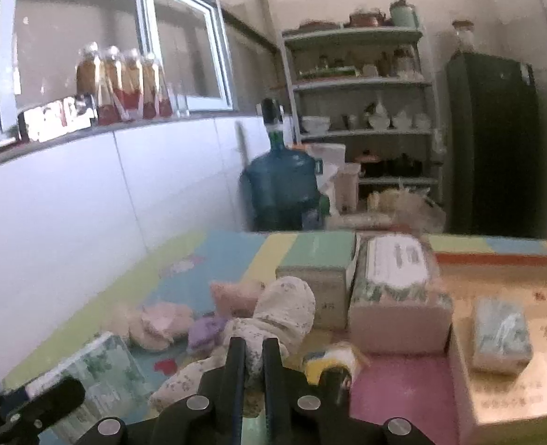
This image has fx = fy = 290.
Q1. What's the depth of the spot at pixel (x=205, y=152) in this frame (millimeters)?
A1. 832 mm

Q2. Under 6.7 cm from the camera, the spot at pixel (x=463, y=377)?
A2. nope

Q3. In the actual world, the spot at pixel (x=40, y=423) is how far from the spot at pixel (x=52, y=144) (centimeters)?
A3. 42.3 cm

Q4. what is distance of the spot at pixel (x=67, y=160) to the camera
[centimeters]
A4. 38.2 cm

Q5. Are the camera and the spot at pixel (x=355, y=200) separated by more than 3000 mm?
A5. nope

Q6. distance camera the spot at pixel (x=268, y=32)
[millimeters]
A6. 1963 mm

